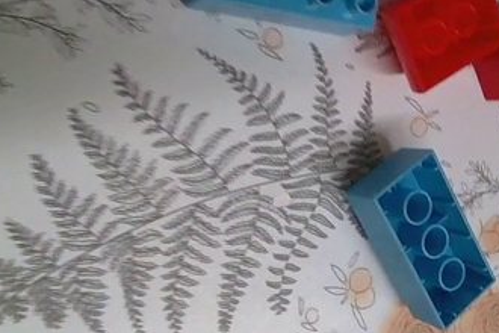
Q1. The small blue plastic brick at pixel <406, 206> — how wide is it in reality?
A1. 0.036m

Q2. length the small blue plastic brick at pixel <406, 206> please
A2. 0.067m

Q3. What is the distance between the camera and the small blue plastic brick at pixel <406, 206>?
A3. 0.225m

